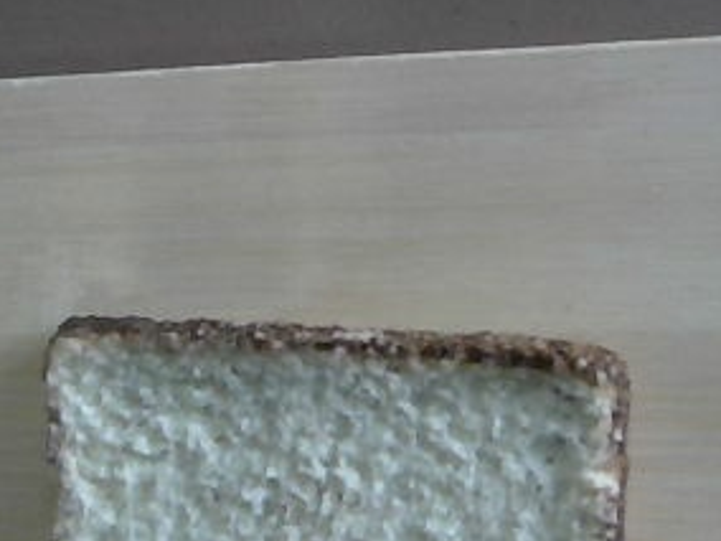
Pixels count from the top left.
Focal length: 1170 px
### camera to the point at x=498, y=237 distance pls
roughly 22.4 cm

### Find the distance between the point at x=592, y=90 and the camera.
roughly 22.0 cm

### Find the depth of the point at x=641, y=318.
roughly 21.7 cm

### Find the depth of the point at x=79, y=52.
roughly 25.6 cm

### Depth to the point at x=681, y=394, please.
roughly 21.5 cm

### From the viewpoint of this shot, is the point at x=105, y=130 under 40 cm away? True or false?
true

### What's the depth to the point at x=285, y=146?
roughly 23.5 cm

